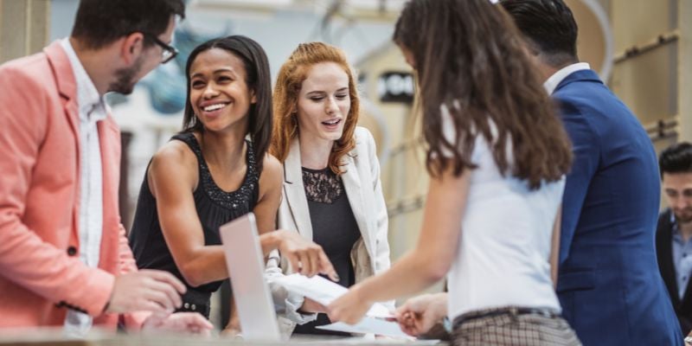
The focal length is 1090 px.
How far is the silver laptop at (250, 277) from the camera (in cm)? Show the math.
Edges: (235, 219), (262, 340)
Real size ≈ 24.7 cm
Size in pixels = √((262 - 235)² + (340 - 219)²) = 124 px
Depth = focal length · real size / size in pixels = 1090 · 24.7 / 124 = 217.1 cm
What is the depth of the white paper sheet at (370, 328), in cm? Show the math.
Edges: (317, 326), (413, 338)
Real size ≈ 22.0 cm
Size in pixels = √((413 - 317)² + (338 - 326)²) = 97 px
Depth = focal length · real size / size in pixels = 1090 · 22.0 / 97 = 247.2 cm
